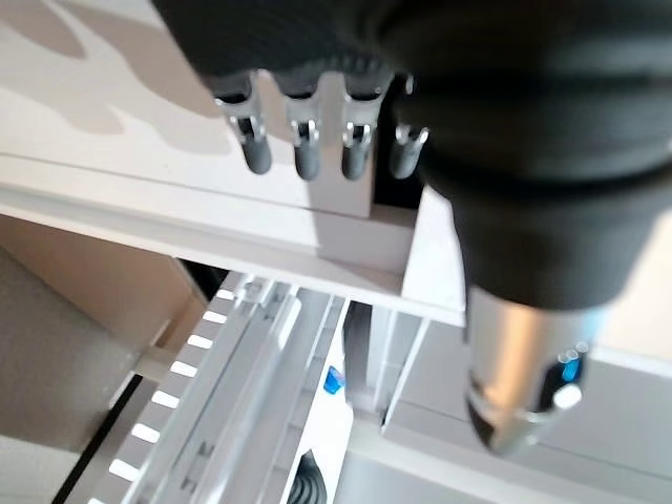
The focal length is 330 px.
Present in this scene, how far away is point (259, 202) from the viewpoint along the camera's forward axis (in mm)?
235

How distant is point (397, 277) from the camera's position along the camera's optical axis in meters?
0.242

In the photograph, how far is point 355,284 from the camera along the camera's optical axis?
0.800ft

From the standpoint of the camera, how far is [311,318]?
35.8 centimetres

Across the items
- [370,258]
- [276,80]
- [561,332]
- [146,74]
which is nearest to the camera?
[561,332]

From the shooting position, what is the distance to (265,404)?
0.943 feet

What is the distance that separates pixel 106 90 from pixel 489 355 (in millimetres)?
249

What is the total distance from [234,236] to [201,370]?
0.437 feet

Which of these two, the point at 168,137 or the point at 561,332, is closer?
the point at 561,332

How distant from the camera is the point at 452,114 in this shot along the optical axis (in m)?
0.055

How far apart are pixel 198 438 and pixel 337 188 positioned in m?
0.224

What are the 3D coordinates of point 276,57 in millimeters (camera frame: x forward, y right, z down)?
(71, -14, -46)

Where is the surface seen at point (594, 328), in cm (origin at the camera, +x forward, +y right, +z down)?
(7.3, 5.6, 1.3)

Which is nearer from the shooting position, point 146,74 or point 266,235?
point 146,74

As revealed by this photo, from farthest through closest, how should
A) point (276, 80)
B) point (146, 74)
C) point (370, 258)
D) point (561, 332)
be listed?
1. point (370, 258)
2. point (146, 74)
3. point (276, 80)
4. point (561, 332)

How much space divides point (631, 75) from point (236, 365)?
32.4cm

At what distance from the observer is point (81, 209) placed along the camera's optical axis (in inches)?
11.28

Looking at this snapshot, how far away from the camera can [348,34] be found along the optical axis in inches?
2.42

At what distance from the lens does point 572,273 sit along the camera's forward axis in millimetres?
61

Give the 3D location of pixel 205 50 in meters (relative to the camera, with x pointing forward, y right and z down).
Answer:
(0.073, -0.030, -0.048)

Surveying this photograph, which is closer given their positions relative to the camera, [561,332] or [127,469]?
[561,332]

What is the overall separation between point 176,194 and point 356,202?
0.462 ft

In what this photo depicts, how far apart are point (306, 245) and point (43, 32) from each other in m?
0.194
